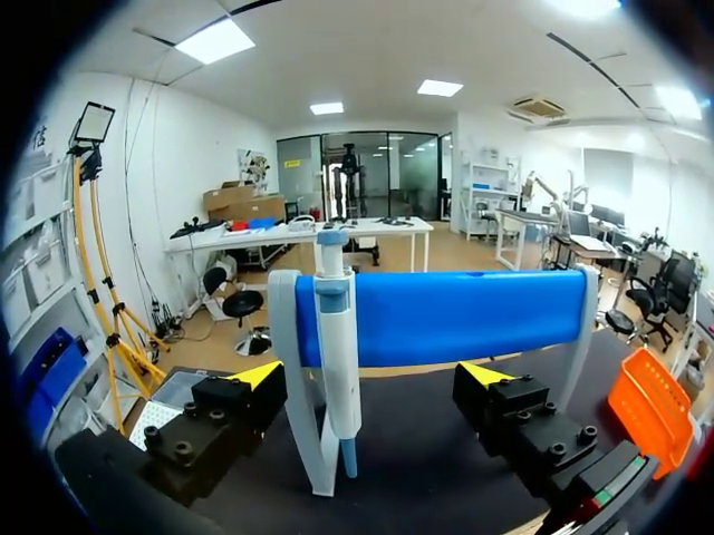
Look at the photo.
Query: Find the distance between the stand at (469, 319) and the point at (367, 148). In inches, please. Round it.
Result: Looks like 227 in.
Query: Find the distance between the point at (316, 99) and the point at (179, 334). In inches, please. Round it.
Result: Looks like 158 in.
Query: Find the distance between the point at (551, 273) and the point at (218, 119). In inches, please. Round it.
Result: Looks like 157 in.
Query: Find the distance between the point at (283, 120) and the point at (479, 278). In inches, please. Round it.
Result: Looks like 219 in.
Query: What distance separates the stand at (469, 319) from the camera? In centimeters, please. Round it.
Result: Estimated at 16 cm.
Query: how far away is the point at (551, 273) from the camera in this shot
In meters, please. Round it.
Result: Close to 0.16 m.
